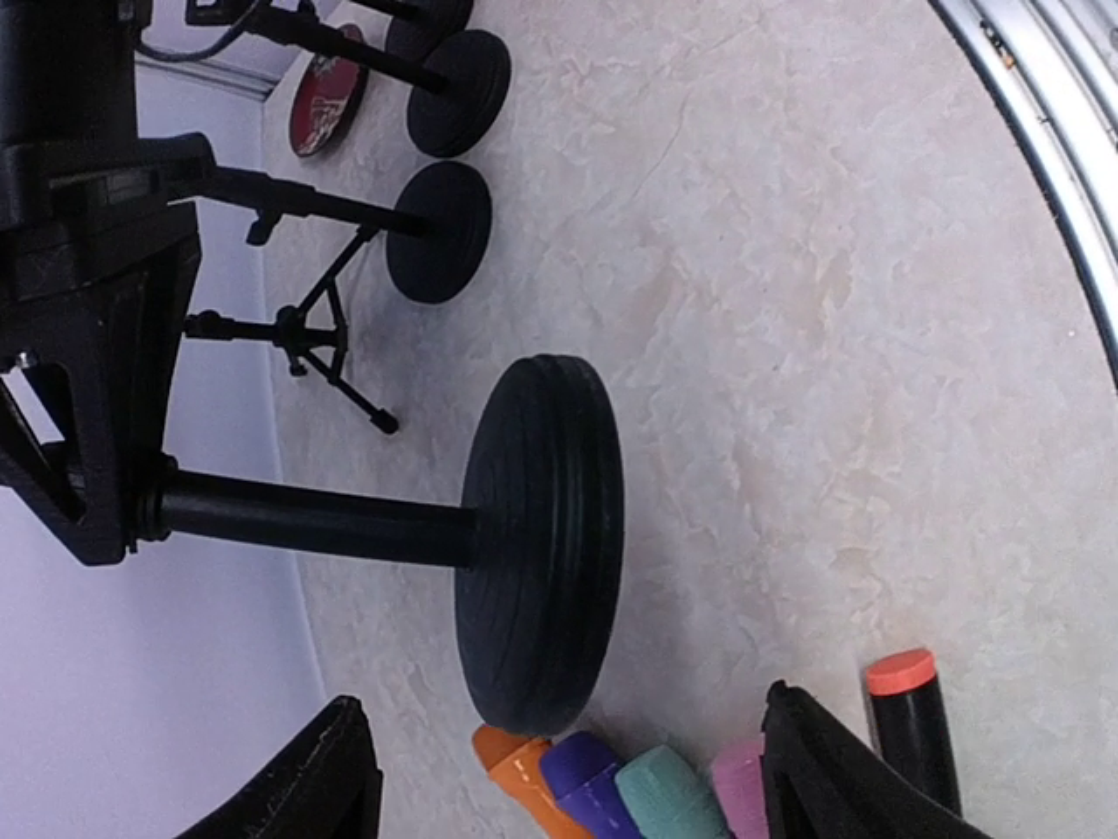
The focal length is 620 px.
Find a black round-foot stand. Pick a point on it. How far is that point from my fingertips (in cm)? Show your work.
Where the fingertips would meet: at (568, 726), depth ≈ 9.4 cm
Black round-foot stand: at (432, 266), depth ≈ 44.6 cm
Ahead = object depth - fingertip depth = 44.6 - 9.4 = 35.2 cm
Right of the fingertips ≈ -9.8 cm
Down from the fingertips ≈ -16.6 cm
Straight-line distance = √(ahead² + right² + down²) = √(35.2² + (-9.8)² + (-16.6)²) = 40.1 cm
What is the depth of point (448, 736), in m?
0.458
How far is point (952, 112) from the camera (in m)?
0.225
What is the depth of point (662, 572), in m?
0.333
